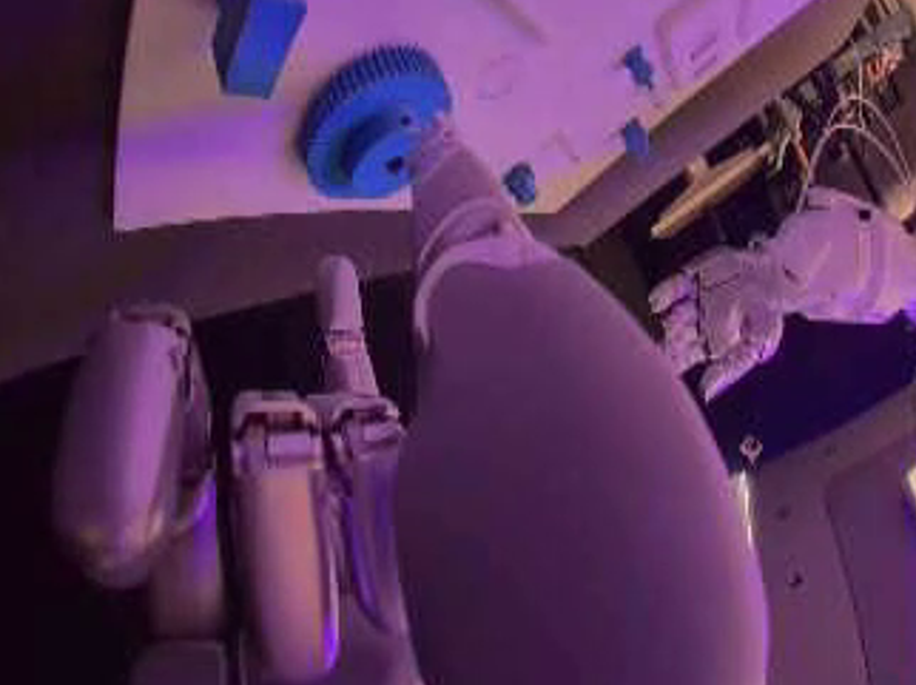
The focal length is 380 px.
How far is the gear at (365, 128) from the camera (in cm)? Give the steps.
Real size ≈ 5.4 cm
Edge pixels: (328, 194), (413, 46)
Apparent size = √((413 − 328)² + (194 − 46)²) = 171 px
Depth = focal length × real size / apparent size = 380 × 5.4 / 171 = 12.0 cm
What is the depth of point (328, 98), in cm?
11.2
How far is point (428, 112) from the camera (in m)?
0.128
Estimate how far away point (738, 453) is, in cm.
224.9
